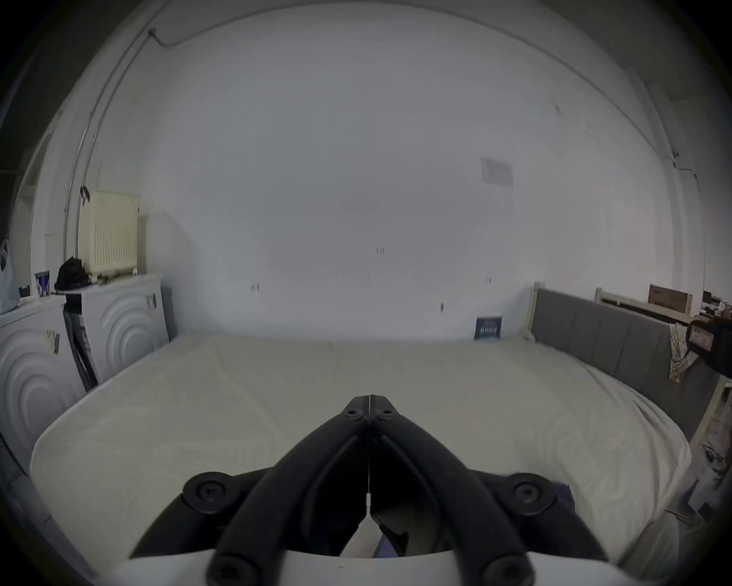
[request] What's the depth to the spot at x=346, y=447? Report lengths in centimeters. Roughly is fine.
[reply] I'd estimate 7 centimeters.
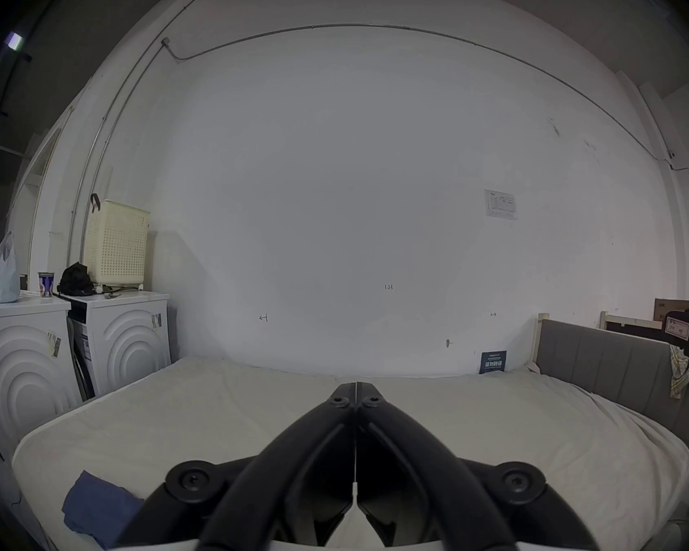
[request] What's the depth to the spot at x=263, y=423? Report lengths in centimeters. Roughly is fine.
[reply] I'd estimate 61 centimeters.
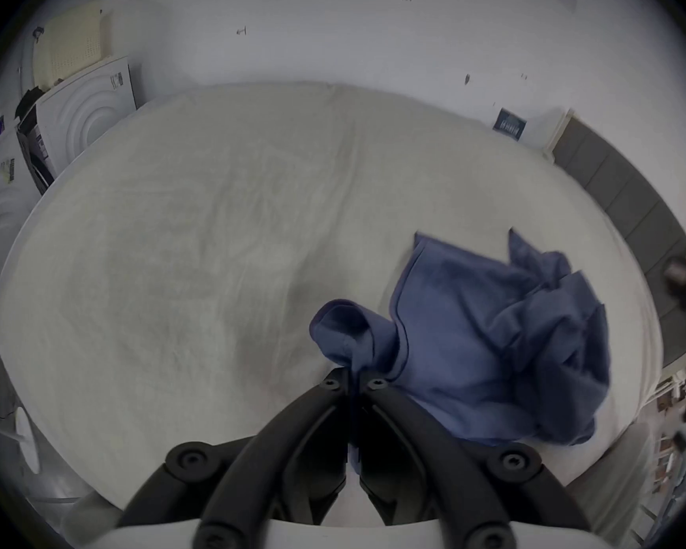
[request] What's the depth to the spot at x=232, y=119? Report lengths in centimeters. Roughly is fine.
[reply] I'd estimate 36 centimeters.
